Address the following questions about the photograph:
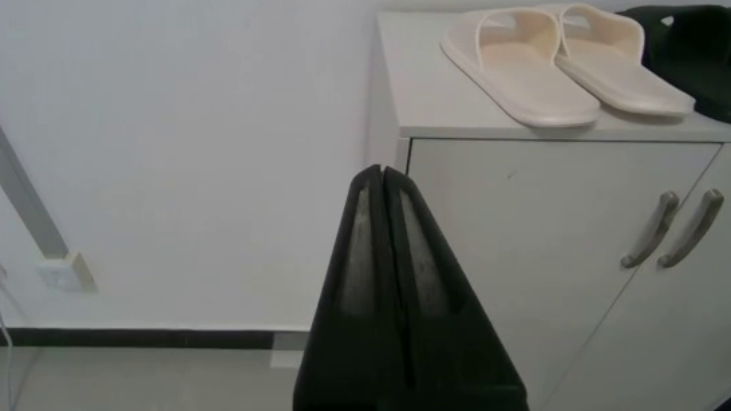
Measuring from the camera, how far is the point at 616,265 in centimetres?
46.8

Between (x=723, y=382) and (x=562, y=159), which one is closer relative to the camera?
(x=562, y=159)

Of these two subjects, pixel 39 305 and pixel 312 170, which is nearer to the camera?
pixel 312 170

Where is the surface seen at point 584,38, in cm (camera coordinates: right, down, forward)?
(21.9, -16.8, 44.0)

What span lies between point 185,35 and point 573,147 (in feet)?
1.646

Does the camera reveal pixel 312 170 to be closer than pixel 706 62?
No

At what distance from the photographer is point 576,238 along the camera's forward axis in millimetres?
436

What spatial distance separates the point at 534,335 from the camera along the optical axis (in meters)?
0.546

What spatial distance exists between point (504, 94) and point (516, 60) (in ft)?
0.230

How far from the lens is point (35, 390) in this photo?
2.959 feet

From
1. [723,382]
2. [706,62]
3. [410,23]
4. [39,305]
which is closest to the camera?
[706,62]

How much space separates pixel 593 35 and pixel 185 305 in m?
0.871

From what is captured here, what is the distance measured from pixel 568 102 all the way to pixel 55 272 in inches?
35.32

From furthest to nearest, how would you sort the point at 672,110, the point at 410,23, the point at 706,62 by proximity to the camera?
the point at 410,23 > the point at 706,62 > the point at 672,110

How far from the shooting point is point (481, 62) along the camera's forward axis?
15.73 inches

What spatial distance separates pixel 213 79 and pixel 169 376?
69.7cm

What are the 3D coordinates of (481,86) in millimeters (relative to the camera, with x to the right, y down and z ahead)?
(104, -108, 395)

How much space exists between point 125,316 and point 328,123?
0.656m

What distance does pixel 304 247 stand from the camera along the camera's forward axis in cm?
82.6

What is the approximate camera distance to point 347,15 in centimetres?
57.6

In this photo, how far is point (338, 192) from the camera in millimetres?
742

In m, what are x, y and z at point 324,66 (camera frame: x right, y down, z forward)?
(-0.060, -0.198, 0.613)

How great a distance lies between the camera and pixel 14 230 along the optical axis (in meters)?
0.754
